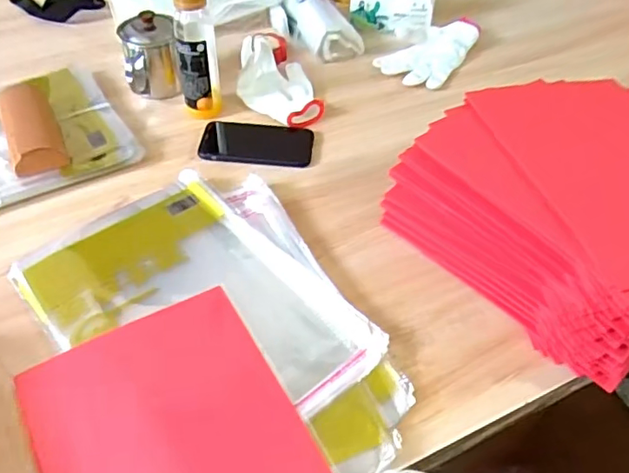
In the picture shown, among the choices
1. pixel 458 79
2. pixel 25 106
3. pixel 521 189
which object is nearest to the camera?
pixel 521 189

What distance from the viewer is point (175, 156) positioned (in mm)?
736

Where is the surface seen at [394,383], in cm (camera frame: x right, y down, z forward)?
(7.3, 13.4, 51.0)

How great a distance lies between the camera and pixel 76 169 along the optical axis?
697mm

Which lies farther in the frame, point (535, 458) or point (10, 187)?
point (535, 458)

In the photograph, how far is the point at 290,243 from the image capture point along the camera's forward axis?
0.62 meters

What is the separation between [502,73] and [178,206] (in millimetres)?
550

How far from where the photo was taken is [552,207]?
527mm

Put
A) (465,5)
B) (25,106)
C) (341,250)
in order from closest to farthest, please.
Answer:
(341,250) → (25,106) → (465,5)

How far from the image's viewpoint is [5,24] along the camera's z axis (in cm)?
93.2

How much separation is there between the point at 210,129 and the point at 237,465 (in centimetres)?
46.9

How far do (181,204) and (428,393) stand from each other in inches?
13.78

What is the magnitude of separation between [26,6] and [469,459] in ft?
4.01

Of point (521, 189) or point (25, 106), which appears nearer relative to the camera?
point (521, 189)

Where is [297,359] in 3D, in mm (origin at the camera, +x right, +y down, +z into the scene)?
(-16, 117, 533)

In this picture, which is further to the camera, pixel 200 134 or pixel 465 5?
pixel 465 5

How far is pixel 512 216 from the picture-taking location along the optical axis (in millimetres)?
545

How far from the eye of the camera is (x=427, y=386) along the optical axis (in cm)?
53.2

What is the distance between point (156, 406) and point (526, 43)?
0.81 meters

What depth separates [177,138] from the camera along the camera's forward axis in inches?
29.86

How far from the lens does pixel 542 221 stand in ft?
1.72

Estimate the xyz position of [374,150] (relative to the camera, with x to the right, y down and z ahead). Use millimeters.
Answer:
(80, -113, 737)

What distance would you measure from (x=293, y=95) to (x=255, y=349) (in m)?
0.42
